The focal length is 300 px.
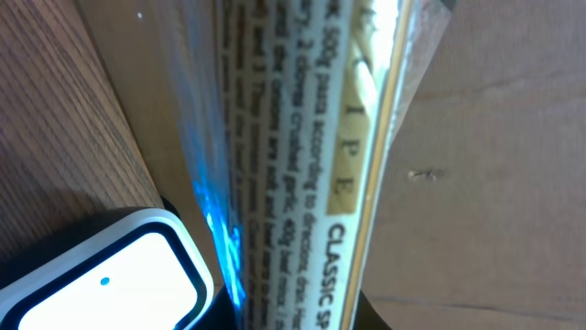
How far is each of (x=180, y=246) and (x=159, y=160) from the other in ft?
0.38

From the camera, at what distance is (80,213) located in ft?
0.73

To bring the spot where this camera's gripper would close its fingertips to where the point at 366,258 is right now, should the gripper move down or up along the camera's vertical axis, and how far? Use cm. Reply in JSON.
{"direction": "down", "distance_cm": 3.7}

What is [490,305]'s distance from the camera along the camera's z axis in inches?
7.68

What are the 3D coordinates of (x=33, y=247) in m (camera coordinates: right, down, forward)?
(-0.170, 0.056, 0.195)

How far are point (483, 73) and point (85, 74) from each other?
0.28 meters

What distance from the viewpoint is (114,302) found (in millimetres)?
163

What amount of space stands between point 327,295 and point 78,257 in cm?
14.9

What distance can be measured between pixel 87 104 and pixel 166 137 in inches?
2.51

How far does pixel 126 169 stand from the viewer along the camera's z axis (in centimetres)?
25.8

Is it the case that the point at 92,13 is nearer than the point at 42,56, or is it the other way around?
the point at 42,56

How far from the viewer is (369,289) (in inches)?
9.17

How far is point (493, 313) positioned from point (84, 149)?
1.043 feet

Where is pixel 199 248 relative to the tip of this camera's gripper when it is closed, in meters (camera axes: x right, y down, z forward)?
(-0.092, 0.052, 0.206)

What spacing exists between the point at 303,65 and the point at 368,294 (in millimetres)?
230

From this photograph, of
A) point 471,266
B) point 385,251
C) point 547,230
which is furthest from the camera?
point 385,251

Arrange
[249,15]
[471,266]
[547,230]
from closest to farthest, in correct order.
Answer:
[249,15], [547,230], [471,266]

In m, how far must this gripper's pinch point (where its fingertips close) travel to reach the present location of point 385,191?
0.12

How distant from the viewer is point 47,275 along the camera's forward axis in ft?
0.47

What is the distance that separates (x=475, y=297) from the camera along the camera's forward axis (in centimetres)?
19.7

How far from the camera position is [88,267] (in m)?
0.15

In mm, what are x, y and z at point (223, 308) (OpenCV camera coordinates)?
(-14, 30, 62)

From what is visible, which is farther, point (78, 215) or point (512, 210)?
point (78, 215)

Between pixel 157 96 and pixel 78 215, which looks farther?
pixel 157 96

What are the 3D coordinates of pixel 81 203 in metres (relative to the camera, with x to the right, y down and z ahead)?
(-0.159, 0.030, 0.224)

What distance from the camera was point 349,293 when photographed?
6.5 cm

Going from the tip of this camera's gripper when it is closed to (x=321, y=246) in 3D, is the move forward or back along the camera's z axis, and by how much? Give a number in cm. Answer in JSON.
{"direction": "back", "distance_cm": 3.6}
